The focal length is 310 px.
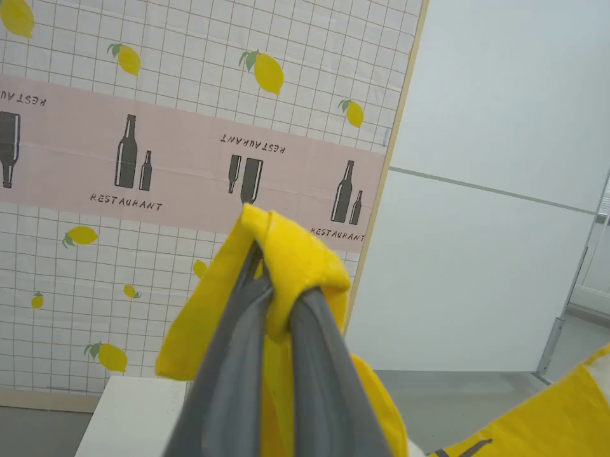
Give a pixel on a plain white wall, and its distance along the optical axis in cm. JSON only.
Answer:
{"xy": [494, 190], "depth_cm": 128.4}

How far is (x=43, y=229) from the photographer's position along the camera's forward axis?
687 millimetres

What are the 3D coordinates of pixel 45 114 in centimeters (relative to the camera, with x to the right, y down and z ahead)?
(-59.9, -26.5, 62.9)

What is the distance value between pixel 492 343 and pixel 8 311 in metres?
1.804

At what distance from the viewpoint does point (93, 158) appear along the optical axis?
0.684m

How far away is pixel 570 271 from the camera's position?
1522 mm

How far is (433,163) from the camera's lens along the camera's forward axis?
1.173 m

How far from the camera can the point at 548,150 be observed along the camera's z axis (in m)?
1.315

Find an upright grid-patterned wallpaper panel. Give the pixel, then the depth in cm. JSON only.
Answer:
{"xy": [49, 266], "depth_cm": 71.2}

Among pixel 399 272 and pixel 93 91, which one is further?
pixel 399 272

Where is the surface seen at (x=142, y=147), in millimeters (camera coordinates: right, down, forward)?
(-399, -201, 713)

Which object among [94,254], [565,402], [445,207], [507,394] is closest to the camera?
[565,402]

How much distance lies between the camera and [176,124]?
2.377 ft

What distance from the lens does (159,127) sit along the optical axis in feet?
2.343

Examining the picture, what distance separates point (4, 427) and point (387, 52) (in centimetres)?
145.5

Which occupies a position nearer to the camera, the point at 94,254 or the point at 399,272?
the point at 94,254

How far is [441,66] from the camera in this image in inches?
42.80

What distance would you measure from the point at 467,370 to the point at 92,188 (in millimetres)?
1648

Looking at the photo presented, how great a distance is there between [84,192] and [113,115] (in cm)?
20.1
